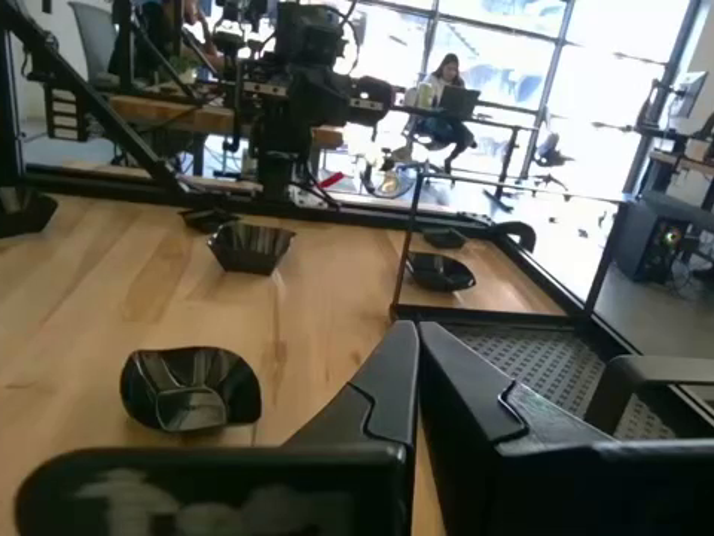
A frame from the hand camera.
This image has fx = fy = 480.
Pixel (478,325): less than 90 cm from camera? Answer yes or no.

Yes.

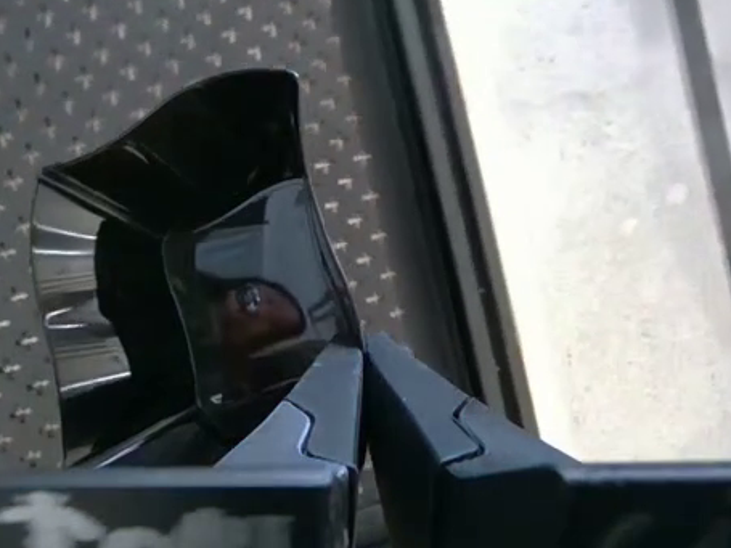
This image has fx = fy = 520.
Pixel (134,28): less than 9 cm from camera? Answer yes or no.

No.

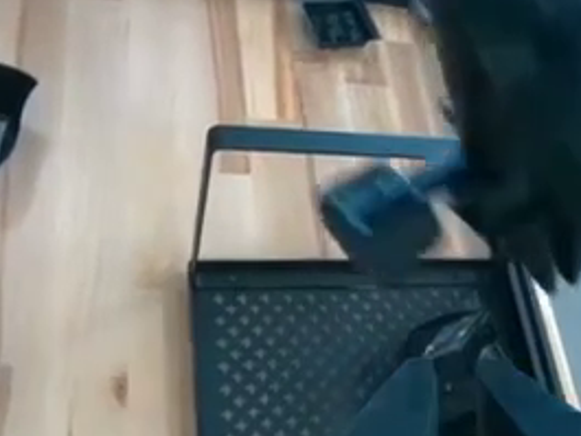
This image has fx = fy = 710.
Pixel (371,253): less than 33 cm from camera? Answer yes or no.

Yes.

